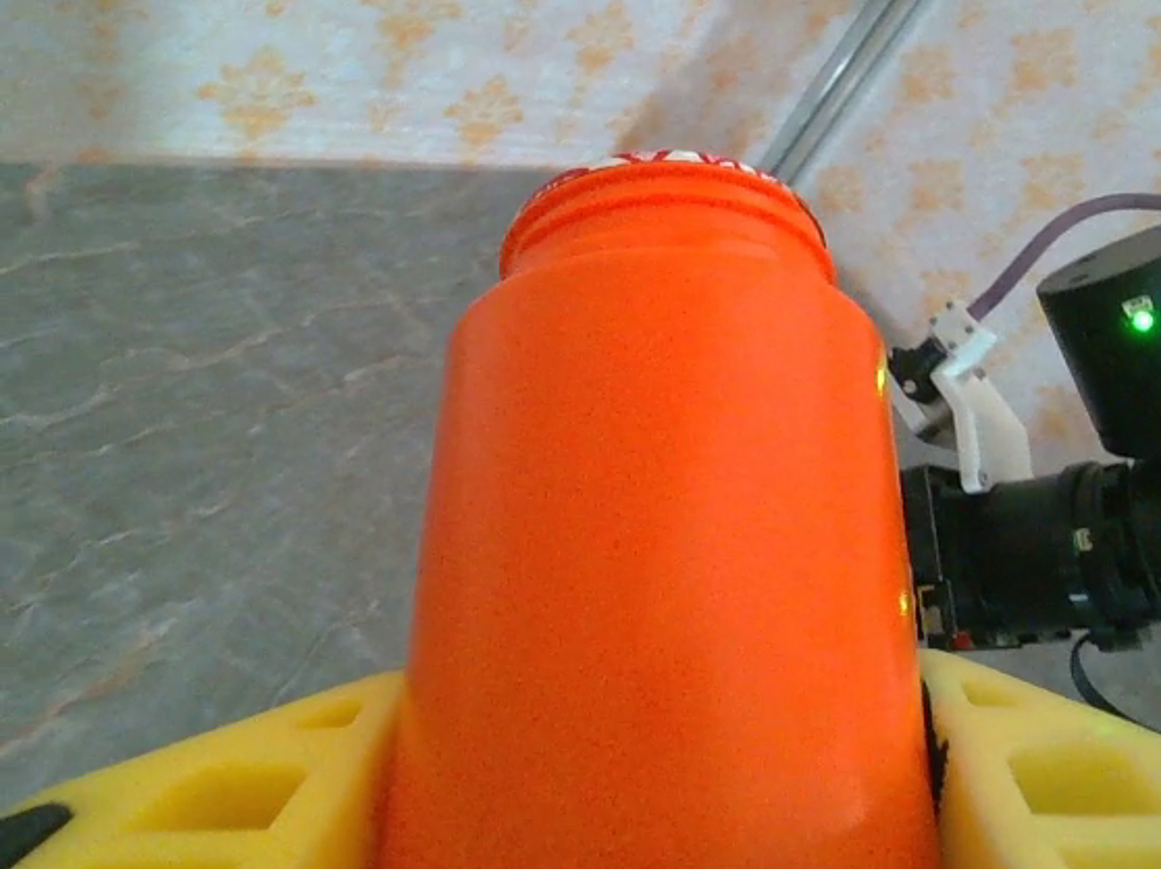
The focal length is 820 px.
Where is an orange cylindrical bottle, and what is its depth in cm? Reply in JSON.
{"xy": [662, 699], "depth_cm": 6.2}
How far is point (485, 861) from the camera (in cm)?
6.0
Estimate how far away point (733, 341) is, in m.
0.07
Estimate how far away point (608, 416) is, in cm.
7.1
